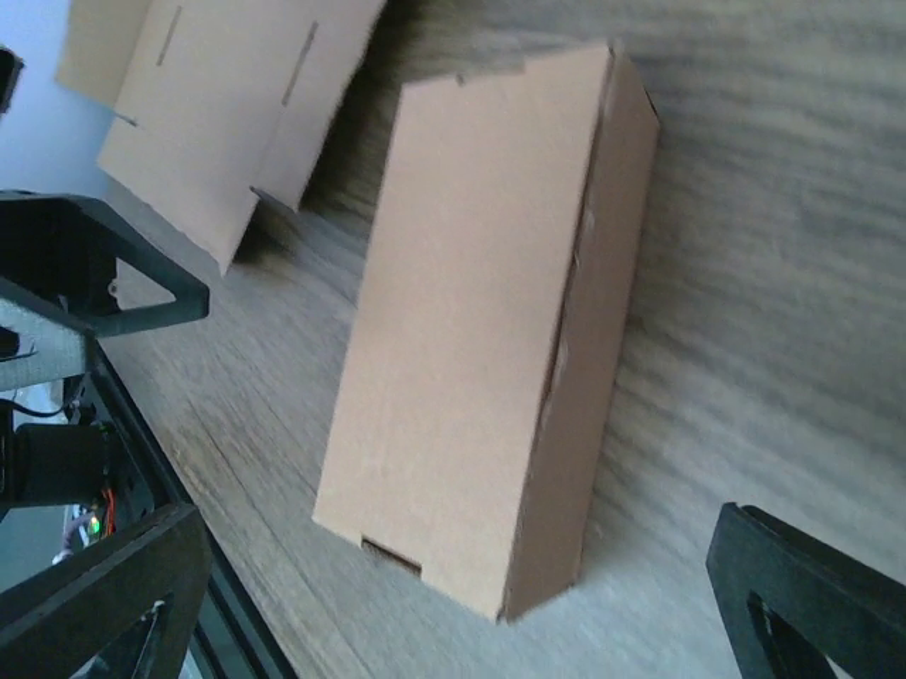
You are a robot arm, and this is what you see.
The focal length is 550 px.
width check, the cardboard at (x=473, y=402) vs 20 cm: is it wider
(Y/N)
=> N
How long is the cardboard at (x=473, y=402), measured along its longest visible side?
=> 18.0 cm
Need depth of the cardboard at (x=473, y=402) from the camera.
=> 18.1 cm
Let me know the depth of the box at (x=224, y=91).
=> 44.2 cm
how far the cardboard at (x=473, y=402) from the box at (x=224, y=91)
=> 39.1 cm
